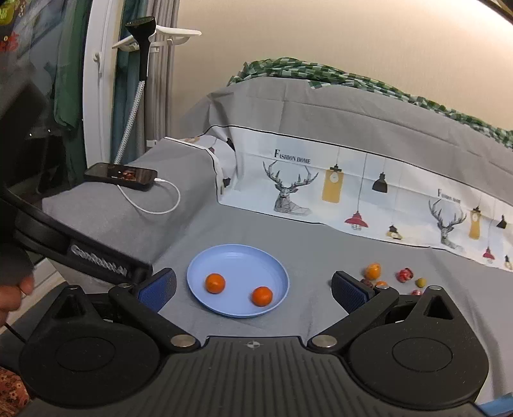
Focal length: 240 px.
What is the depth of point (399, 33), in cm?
64.2
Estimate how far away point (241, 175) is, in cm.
82.0
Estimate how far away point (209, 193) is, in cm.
69.9
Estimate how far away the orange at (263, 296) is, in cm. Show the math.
Real size ≈ 3.7 cm
Endpoints: (251, 296), (272, 296)
Size in the image = 272 − 251 = 21 px
Depth = focal length × real size ÷ size in the image = 240 × 3.7 ÷ 21 = 42.3 cm
